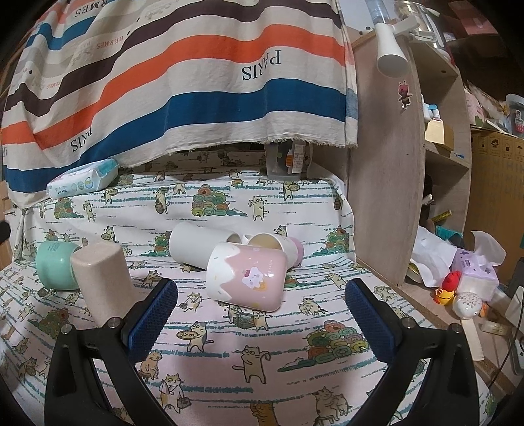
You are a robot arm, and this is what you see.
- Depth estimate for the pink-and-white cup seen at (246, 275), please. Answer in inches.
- About 8.8 in from the camera.
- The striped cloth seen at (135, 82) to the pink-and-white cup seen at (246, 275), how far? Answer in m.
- About 0.470 m, straight-line.
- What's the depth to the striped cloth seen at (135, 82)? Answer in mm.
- I'd say 305 mm.
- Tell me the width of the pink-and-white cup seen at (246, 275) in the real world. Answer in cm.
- Maybe 9.3 cm.
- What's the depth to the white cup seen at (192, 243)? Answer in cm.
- It's roughly 32.5 cm from the lens.
